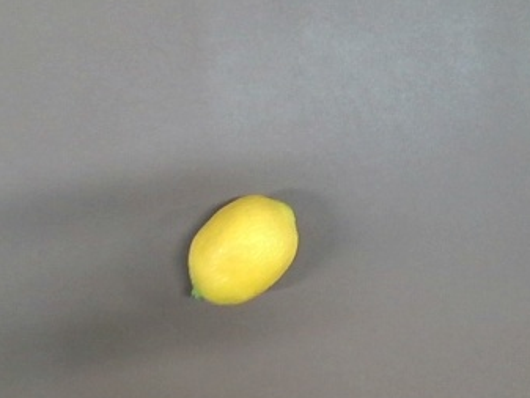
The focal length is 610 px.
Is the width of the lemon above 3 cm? yep
